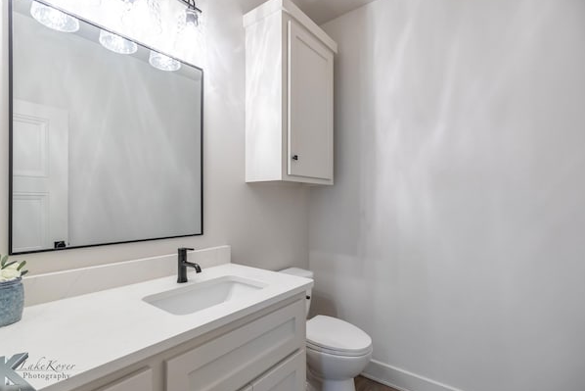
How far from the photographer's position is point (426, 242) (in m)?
1.74

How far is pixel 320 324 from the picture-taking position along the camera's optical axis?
5.53ft

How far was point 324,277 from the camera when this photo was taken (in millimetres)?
2170

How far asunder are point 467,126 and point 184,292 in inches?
65.1

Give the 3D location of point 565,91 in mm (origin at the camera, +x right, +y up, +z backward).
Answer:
(1289, 489, -1359)

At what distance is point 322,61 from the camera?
73.3 inches

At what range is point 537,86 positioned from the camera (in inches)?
55.9

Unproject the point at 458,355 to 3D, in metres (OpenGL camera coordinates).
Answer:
(0.94, -0.90, -1.64)

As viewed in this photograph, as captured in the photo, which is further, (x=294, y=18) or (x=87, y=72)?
(x=294, y=18)

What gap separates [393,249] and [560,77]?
1.20m

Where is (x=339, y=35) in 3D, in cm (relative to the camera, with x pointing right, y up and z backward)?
(35, 116, -211)

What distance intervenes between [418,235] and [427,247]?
9 centimetres

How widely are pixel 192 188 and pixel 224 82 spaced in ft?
2.00

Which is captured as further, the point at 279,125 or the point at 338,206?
the point at 338,206

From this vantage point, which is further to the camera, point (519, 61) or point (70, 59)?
point (519, 61)

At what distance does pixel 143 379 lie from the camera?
0.67 m

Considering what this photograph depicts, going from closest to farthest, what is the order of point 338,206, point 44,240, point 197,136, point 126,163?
point 44,240
point 126,163
point 197,136
point 338,206

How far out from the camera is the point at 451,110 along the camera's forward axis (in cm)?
165

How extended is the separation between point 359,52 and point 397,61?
0.97 feet

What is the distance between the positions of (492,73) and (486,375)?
1618mm

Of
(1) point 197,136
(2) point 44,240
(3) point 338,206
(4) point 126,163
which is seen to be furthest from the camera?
(3) point 338,206

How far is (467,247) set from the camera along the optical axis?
5.29 feet

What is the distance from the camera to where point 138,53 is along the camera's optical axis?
4.03 feet
